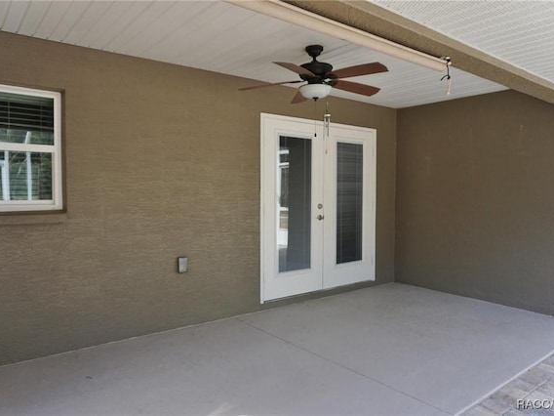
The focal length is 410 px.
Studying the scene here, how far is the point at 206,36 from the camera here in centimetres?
307

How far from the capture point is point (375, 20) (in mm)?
2127

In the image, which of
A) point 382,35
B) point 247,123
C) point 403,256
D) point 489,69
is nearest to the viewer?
point 382,35

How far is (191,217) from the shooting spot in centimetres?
394

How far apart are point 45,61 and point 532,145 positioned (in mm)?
4795

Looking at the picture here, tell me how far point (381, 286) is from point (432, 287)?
0.66m

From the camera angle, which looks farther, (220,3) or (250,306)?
(250,306)

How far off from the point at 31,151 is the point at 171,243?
1.35m

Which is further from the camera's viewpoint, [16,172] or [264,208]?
[264,208]

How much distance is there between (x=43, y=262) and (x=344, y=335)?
260cm

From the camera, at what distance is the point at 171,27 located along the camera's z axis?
291 cm

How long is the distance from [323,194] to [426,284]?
1972 mm

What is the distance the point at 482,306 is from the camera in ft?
15.6

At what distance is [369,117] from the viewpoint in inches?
215

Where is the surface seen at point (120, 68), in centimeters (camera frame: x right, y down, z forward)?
(-133, -118, 349)

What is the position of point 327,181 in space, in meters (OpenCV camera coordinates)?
(0.61, -0.33, 5.01)

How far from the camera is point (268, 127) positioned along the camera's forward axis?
14.6 ft

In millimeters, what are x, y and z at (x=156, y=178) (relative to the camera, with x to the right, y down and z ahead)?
(-1087, -268, 3713)

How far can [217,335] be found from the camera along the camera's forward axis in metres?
3.73

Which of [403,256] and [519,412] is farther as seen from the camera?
[403,256]

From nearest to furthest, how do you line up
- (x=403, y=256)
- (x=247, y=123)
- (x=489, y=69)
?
(x=489, y=69) → (x=247, y=123) → (x=403, y=256)

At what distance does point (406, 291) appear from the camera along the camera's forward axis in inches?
212

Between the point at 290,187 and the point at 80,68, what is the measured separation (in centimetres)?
238
